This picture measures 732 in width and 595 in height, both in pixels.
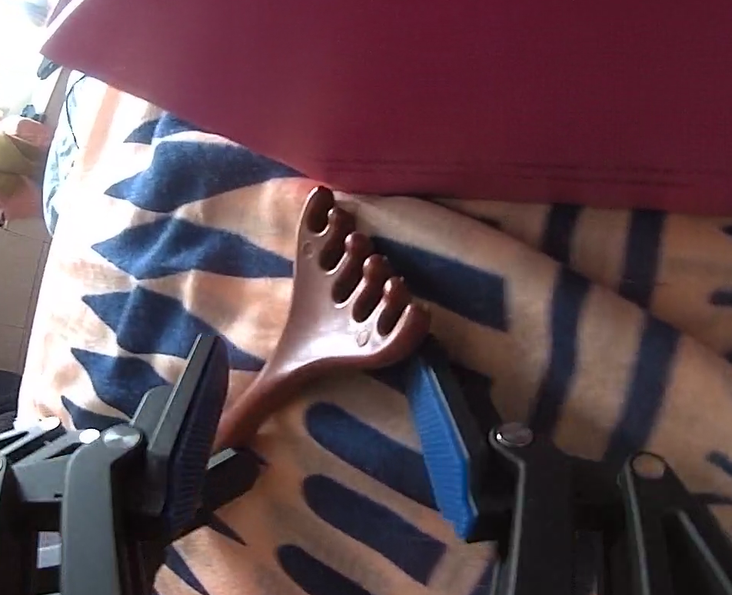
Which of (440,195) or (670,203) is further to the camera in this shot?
(440,195)

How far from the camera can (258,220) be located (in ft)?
0.578

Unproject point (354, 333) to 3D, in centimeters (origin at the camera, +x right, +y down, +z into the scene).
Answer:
(-0.3, 0.9, 12.4)

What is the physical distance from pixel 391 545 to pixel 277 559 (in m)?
0.050

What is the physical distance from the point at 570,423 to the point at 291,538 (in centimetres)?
10.2

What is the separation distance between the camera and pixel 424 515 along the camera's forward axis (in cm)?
12.1

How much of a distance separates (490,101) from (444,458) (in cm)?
6.7

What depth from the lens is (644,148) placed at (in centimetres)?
6.4

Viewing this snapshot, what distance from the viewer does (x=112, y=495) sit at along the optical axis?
6.4 cm

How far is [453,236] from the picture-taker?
120 millimetres

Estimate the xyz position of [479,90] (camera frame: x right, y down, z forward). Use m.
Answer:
(0.017, -0.028, 0.061)

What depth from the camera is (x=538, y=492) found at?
0.235 feet

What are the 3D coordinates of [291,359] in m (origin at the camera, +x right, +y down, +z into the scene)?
(-0.022, 0.019, 0.139)

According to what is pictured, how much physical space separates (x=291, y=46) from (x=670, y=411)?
3.85 inches

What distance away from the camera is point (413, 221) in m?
0.130

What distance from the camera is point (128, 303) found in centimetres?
22.5

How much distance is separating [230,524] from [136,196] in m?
0.176

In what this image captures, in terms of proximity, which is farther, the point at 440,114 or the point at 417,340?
the point at 417,340

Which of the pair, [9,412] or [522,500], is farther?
[9,412]

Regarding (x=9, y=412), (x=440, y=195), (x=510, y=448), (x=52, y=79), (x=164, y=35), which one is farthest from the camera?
(x=52, y=79)

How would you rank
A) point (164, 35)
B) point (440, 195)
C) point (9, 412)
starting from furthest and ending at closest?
point (9, 412) > point (440, 195) > point (164, 35)

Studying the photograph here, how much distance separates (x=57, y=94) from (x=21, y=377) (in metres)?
1.218

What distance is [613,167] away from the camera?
0.075 m
